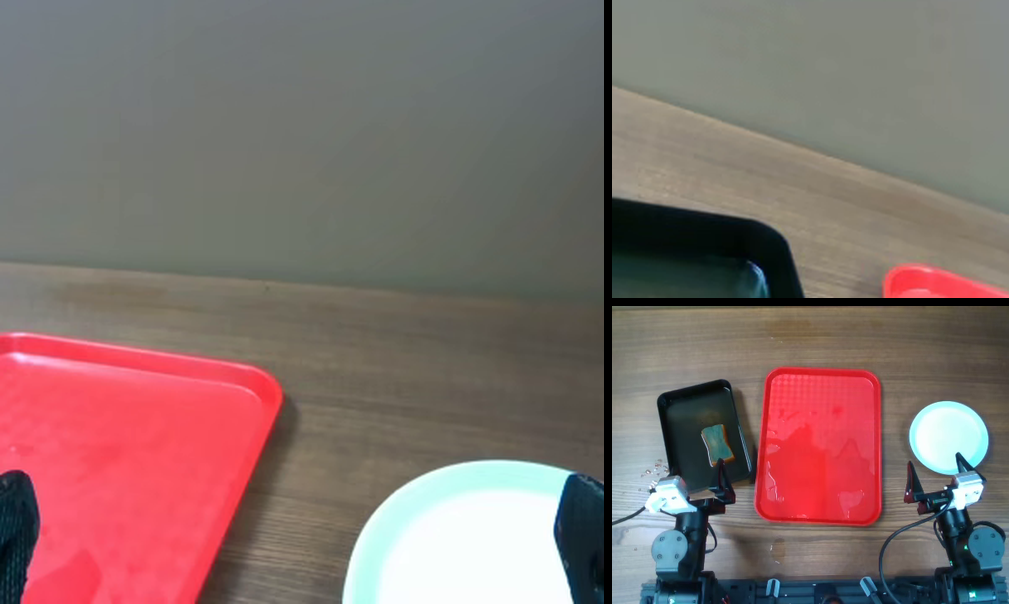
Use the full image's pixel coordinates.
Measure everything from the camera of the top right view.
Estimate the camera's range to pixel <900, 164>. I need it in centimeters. 64.3 centimeters
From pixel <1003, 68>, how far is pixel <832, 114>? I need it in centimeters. 18.3 centimeters
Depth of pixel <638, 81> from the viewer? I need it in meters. 0.604 meters
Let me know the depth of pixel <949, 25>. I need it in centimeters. 58.0 centimeters
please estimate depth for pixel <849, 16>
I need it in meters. 0.577 meters
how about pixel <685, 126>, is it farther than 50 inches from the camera No
